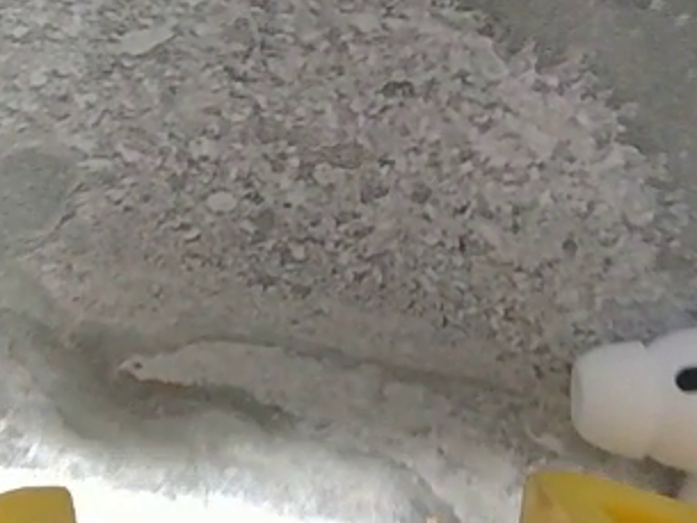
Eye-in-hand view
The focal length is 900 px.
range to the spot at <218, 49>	9.9 cm.
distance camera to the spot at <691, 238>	10.3 cm.
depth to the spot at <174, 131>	10.1 cm.
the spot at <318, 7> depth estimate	9.7 cm.
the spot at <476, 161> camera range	10.1 cm.
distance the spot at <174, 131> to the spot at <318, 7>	2.2 cm.
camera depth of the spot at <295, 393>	10.9 cm.
